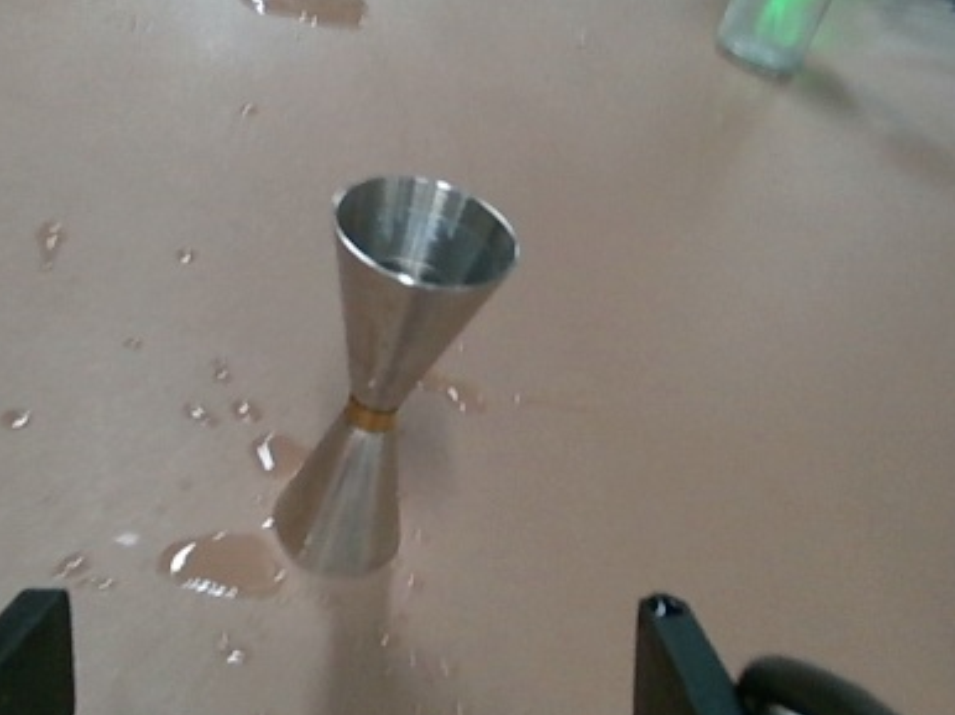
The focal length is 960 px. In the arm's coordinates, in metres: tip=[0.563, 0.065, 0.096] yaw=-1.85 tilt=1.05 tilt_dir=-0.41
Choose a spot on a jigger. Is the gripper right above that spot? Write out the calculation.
Jigger: at (421, 248)
Going straight down, the gripper lands: below the image
Error right in the image ≈ 0.012 m
Error up in the image ≈ 0.116 m
Image right, in the arm's axes = (cos(yaw), sin(yaw)) = (cos(-1.85), sin(-1.85)) = (-0.276, -0.961)
Image up, in the arm's axes = (-sin(yaw), cos(yaw)) = (0.961, -0.276)
Move = error right * image right + error up * image up = 0.012 * (-0.276, -0.961) + 0.116 * (0.961, -0.276) = (0.108, -0.044) m
Goal = tip + move = (0.563, 0.065) + (0.108, -0.044) = (0.671, 0.021) m
Length of the move = sqrt(0.108^2 + (-0.044)^2) = 0.117 m
Lined up (within 0.02 m)? 0.117 >= 0.02, so no
